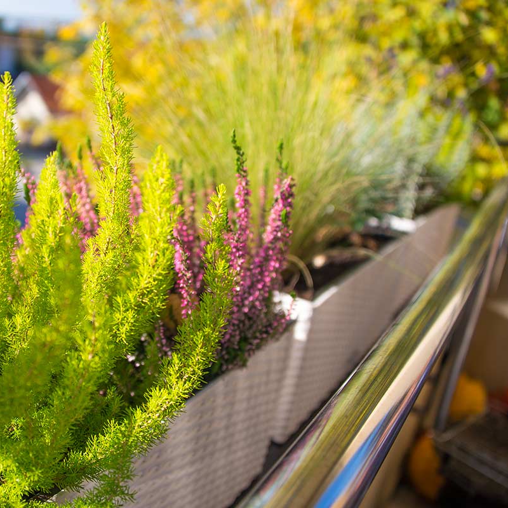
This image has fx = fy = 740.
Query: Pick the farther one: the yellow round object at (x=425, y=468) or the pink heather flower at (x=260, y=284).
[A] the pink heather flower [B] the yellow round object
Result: B
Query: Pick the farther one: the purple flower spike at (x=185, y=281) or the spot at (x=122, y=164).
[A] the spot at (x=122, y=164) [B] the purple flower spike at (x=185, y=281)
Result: B
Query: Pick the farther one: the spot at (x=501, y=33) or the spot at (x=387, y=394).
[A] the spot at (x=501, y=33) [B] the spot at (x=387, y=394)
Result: A
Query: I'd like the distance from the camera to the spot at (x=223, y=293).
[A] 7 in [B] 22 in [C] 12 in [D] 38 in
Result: B
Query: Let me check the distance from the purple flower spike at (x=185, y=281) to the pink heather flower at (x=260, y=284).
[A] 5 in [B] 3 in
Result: A
